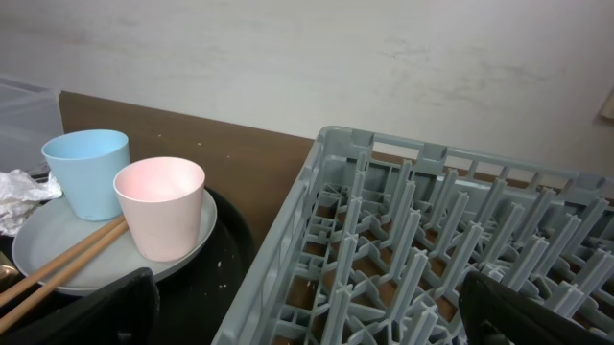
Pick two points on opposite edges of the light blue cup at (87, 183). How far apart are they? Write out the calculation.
Physical size: about 9.9 cm
Edges: (83, 131), (90, 219)
Size in pixels = sqrt((90 - 83)^2 + (219 - 131)^2) = 88 px
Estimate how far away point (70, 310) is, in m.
0.065
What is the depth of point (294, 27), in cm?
55.3
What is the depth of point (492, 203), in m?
0.397
